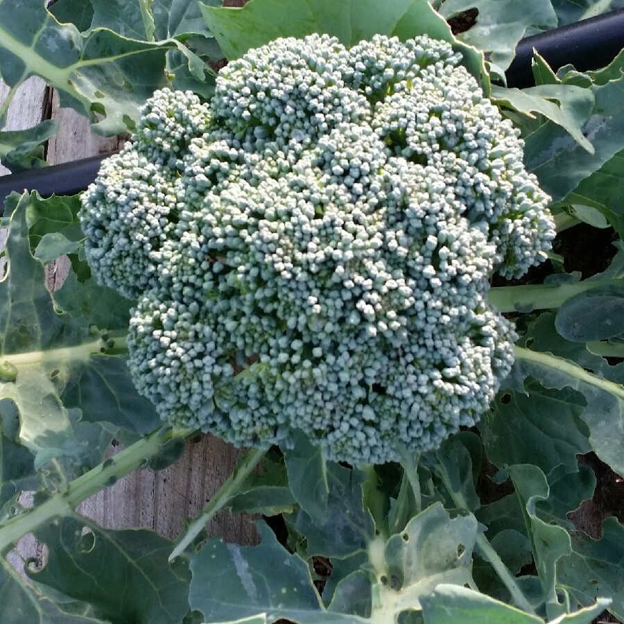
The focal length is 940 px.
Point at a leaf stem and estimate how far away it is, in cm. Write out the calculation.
Position in the image: (489, 548)
Endpoints: (436, 465), (532, 613)
Span in the image = sqrt((532 - 436)**2 + (613 - 465)**2) = 176 px
Actual span ~ 7.3 cm
Depth = focal length * actual span / span in the image = 940 * 7.3 / 176 = 39.0 cm
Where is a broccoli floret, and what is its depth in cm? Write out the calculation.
Position in the image: (319, 246)
Endpoints: (101, 281), (541, 191)
Span in the image = sqrt((541 - 101)**2 + (281 - 191)**2) = 449 px
Actual span ~ 16.7 cm
Depth = focal length * actual span / span in the image = 940 * 16.7 / 449 = 35.0 cm
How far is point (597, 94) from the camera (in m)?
0.372
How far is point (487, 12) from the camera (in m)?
0.398
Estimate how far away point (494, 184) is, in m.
0.346
